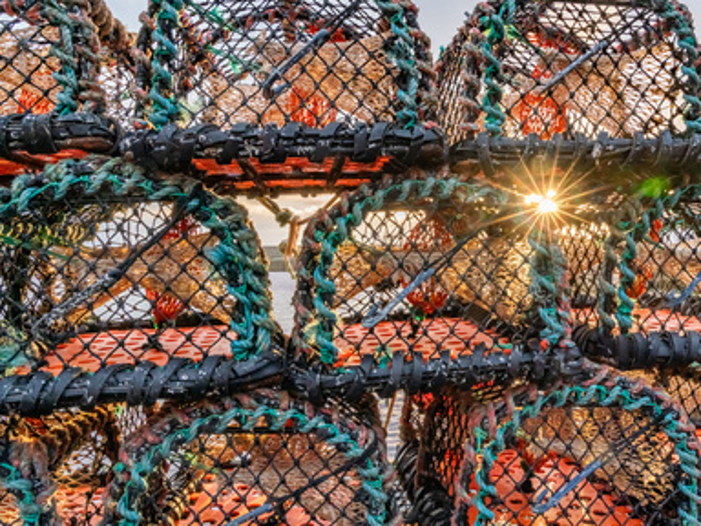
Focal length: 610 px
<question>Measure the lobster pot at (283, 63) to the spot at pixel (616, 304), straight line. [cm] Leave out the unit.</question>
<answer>59.3</answer>
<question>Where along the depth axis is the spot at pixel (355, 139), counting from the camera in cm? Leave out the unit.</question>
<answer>76.2</answer>
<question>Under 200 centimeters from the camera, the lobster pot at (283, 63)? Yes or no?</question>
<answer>yes</answer>
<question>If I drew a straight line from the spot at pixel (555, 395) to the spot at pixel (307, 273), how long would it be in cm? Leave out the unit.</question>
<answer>38.2</answer>
